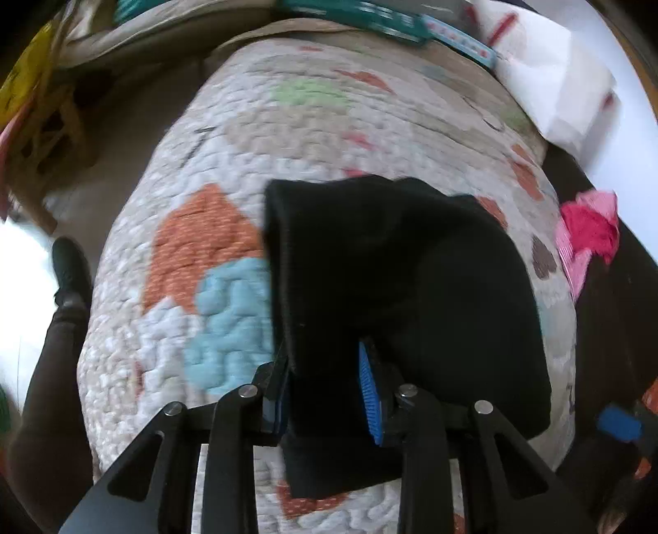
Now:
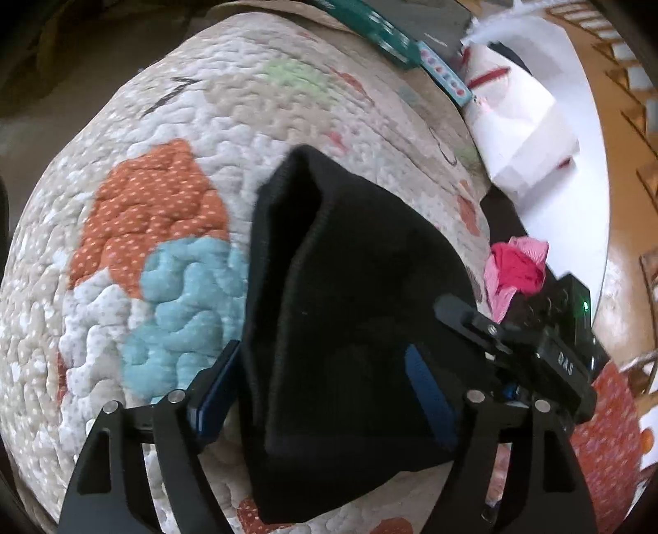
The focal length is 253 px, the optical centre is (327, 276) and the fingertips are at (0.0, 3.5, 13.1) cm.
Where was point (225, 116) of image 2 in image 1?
[246, 152]
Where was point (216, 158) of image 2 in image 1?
[244, 191]
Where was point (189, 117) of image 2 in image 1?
[215, 162]
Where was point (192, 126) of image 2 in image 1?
[219, 169]
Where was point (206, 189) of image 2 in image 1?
[240, 219]
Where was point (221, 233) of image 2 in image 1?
[257, 252]
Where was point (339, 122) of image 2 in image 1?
[360, 122]
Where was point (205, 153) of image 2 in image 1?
[233, 189]
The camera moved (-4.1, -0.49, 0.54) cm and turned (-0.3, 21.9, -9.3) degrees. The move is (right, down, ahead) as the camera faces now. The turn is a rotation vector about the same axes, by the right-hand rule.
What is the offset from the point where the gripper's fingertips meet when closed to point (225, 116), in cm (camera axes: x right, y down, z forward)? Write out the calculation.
In image 1: (246, 152)
Lens distortion: too large to triangulate
Estimated depth ≈ 14.3 cm
Right of the camera ≈ -7.3 cm
Down from the camera ≈ -11.4 cm
From the fingertips = (right, down, depth) - fingertips = (-7.3, -11.4, 14.3) - (0.0, 3.5, 13.1) = (-7.3, -14.9, 1.2) cm
Is that point where the fingertips would close? no
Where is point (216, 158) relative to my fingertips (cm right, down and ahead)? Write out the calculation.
In image 1: (244, 191)
Lens distortion: too large to triangulate
Estimated depth ≈ 13.1 cm
Right of the camera ≈ -6.7 cm
Down from the camera ≈ -7.1 cm
From the fingertips = (right, down, depth) - fingertips = (-6.7, -7.1, 13.1) - (0.0, 3.5, 13.1) = (-6.7, -10.6, 0.0) cm
Is that point where the fingertips would close? no
